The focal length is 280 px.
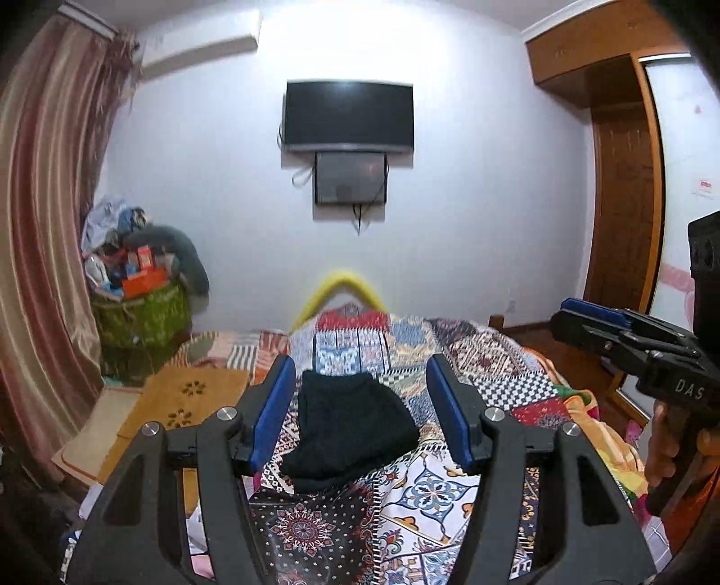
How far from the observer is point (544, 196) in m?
1.673

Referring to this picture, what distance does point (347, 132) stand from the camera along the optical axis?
1.332m

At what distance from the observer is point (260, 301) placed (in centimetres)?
161.8

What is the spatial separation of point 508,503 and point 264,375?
0.958 m

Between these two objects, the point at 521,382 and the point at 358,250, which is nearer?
the point at 521,382

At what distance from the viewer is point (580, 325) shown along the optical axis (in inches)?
4.65

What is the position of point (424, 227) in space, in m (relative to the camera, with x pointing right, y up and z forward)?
(0.382, 0.381, 1.630)

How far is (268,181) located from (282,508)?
1.506 m

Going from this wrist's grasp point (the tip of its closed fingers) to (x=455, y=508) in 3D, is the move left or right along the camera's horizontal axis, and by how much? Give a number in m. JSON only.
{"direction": "right", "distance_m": 0.133}

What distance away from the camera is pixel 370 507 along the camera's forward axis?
0.350 meters

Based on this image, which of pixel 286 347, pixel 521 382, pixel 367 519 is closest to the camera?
pixel 367 519

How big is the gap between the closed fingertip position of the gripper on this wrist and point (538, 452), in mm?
89

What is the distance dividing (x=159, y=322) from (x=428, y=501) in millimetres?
1407

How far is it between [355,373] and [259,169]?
125.6 centimetres

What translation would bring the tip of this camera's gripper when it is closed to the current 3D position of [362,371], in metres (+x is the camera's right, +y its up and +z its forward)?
(0.005, -0.197, 0.641)

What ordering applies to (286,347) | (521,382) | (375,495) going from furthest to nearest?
(286,347)
(521,382)
(375,495)

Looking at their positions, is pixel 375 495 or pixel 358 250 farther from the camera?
pixel 358 250

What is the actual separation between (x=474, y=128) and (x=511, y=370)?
1.527 m

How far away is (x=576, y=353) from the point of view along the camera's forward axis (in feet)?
5.385

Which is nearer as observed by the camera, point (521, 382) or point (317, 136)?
point (521, 382)

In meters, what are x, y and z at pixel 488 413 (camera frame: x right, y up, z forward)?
(0.042, -0.041, 0.079)

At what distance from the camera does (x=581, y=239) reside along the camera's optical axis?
1841 mm

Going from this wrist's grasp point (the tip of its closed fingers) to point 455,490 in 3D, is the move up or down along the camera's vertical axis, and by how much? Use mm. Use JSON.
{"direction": "down", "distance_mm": 272}

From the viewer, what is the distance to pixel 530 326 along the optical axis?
2016mm

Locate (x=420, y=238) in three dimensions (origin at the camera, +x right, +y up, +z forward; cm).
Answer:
(36.4, 31.9, 164.6)

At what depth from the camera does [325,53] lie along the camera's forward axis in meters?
1.201

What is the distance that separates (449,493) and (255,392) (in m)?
0.393
